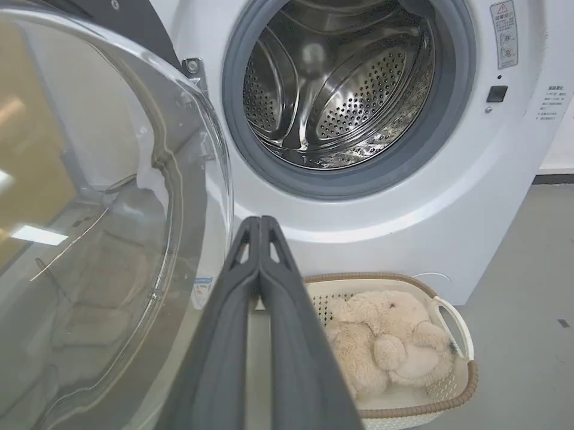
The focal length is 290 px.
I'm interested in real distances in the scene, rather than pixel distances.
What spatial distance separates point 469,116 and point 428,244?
9.10 inches

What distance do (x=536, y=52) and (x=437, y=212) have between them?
25.3 cm

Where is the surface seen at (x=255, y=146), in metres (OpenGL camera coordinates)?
(-0.049, 0.106, -0.443)

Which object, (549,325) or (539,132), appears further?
(549,325)

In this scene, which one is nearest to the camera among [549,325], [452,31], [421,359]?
[452,31]

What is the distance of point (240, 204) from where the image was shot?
50.5 centimetres

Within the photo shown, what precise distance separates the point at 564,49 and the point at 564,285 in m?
0.648

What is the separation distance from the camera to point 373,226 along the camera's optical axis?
539 millimetres

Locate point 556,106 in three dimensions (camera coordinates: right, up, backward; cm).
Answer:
(36.6, 14.7, -39.9)

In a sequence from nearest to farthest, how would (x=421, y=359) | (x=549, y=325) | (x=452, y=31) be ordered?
(x=452, y=31)
(x=421, y=359)
(x=549, y=325)

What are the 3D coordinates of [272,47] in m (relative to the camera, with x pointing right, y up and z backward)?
(-0.034, 0.401, -0.683)

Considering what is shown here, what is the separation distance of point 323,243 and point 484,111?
316mm

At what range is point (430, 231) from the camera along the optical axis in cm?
53.0

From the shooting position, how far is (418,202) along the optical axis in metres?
0.511

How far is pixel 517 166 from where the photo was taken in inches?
17.87

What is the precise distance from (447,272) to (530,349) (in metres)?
0.249

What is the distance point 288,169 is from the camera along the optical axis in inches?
19.11

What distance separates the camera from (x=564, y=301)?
709 mm

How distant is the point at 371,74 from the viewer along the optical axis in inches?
27.79

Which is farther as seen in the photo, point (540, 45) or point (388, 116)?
point (388, 116)

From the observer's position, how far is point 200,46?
14.11 inches

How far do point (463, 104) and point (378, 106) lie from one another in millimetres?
351

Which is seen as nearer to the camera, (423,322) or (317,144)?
(423,322)
